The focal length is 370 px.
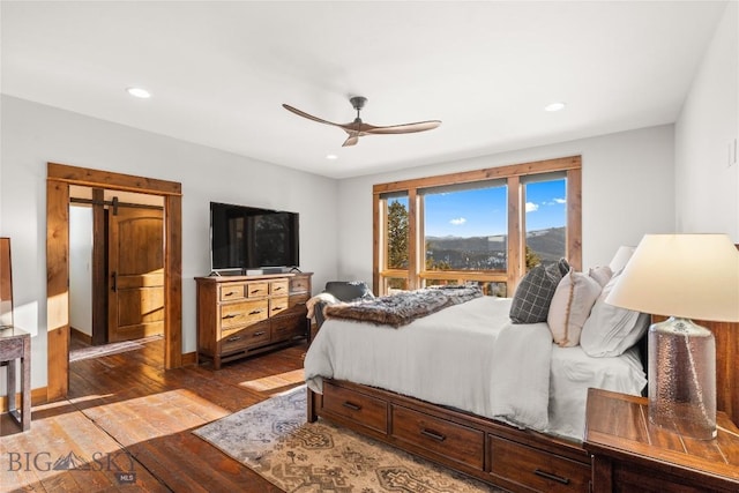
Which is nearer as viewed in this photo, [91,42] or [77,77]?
[91,42]

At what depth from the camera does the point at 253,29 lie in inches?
82.0

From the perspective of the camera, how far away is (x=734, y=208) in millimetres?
1762

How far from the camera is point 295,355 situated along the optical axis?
4602 mm

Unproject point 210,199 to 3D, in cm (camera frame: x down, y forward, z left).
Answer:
(-57, 443, 191)

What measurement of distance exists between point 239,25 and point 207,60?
50 centimetres

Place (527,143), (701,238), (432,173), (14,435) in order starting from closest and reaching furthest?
(701,238) → (14,435) → (527,143) → (432,173)

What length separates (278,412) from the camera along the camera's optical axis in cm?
296

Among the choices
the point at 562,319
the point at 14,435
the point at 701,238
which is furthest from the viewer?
the point at 14,435

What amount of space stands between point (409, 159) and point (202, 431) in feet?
12.5

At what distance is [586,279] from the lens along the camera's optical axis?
202 centimetres

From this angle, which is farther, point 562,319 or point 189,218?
point 189,218

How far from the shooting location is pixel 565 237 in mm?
4293

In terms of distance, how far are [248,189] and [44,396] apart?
2898mm

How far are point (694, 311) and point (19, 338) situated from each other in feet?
12.6

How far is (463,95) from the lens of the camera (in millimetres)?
2945

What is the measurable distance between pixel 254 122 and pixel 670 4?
10.2 ft

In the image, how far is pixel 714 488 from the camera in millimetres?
978

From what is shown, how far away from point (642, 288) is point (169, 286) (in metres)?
4.21

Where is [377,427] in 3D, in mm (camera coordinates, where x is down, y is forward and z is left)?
(1199, 2441, -50)

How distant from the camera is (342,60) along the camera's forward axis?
2396mm

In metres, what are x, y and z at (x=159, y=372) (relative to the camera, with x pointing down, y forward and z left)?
(1.35, 3.97, 2.26)

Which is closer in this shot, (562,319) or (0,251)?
(562,319)
